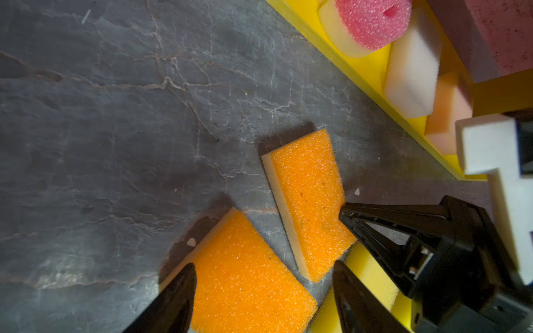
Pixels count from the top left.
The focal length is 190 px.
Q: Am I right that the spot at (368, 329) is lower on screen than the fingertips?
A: Yes.
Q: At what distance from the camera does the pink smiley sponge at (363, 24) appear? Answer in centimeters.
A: Maybe 16.9 centimeters.
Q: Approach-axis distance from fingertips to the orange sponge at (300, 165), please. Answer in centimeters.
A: I'd say 8.4 centimeters.
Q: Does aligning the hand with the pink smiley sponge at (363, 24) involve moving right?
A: Yes.
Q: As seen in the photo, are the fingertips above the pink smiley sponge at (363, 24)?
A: No.
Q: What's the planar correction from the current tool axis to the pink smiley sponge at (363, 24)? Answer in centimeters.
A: Move the gripper 9.2 centimeters right and 11.8 centimeters up.
